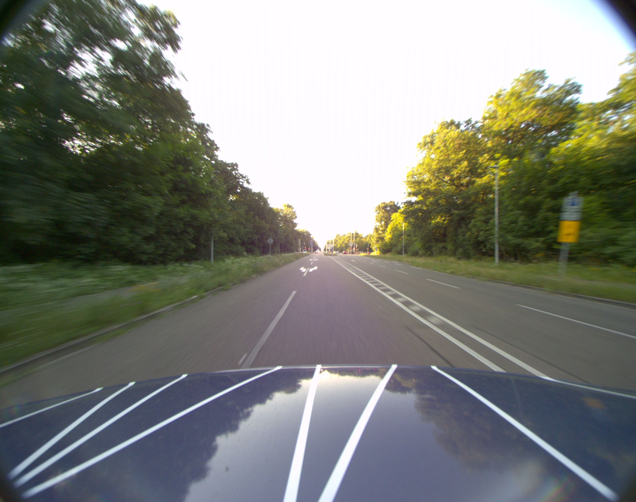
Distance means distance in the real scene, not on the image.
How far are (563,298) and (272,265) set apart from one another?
18.9 m

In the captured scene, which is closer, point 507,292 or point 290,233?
point 507,292

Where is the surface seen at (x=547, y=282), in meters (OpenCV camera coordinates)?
(9.58, 1.21, 9.39)

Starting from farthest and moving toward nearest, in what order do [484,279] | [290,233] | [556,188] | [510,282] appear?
[290,233] → [556,188] → [484,279] → [510,282]

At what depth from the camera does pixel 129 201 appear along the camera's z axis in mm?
11132

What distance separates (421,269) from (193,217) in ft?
63.5

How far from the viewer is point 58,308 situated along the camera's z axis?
4.68 metres

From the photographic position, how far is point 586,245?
41.6 ft

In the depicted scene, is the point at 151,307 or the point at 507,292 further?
the point at 507,292

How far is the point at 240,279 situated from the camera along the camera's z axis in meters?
11.6

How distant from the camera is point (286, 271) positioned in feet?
58.7

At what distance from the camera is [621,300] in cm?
700

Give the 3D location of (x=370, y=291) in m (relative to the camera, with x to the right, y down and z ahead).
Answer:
(1.99, 1.47, 8.69)

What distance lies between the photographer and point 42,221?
7434mm

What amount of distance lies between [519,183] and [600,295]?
47.5 feet

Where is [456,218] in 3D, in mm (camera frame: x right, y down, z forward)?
(15856, -4025, 25802)

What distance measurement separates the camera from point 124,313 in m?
5.13

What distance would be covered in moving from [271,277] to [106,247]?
8229mm

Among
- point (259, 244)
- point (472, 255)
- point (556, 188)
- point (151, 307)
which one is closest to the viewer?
point (151, 307)

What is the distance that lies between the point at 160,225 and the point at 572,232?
780 inches

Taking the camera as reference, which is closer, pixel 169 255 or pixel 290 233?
pixel 169 255

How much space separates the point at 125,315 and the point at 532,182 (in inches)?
1007

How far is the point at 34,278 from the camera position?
738 centimetres
